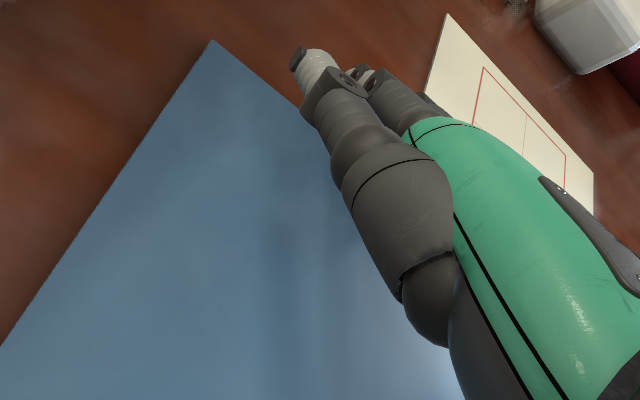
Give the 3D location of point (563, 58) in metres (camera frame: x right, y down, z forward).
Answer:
(0.227, -0.132, 0.444)

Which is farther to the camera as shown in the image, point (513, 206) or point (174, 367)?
point (174, 367)

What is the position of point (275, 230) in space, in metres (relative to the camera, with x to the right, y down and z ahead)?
(-0.018, 0.013, 0.196)

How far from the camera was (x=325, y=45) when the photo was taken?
0.253 meters

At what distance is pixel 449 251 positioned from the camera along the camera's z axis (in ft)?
0.325

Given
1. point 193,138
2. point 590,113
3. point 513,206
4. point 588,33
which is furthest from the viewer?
point 590,113

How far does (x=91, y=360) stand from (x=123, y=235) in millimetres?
40

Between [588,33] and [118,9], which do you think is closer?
[118,9]

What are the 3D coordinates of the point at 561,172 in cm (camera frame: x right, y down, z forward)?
(19.2, -2.2, 37.8)

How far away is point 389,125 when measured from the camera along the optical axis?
0.153 m

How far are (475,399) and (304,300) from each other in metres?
0.118

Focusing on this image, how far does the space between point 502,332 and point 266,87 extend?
0.164 m

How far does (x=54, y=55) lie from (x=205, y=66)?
0.182 ft

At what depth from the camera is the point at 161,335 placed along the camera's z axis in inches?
6.20

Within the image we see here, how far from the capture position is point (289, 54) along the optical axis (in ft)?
0.771

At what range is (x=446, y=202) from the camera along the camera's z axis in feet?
0.338

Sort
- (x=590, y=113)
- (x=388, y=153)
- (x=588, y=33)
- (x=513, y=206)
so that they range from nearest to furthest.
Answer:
(x=513, y=206), (x=388, y=153), (x=588, y=33), (x=590, y=113)

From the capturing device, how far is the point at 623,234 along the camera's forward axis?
0.423m

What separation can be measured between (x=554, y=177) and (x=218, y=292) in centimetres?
29.7

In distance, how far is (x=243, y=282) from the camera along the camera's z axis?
0.592ft

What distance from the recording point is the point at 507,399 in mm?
75

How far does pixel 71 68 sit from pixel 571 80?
1.429 ft

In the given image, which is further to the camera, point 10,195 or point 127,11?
point 127,11
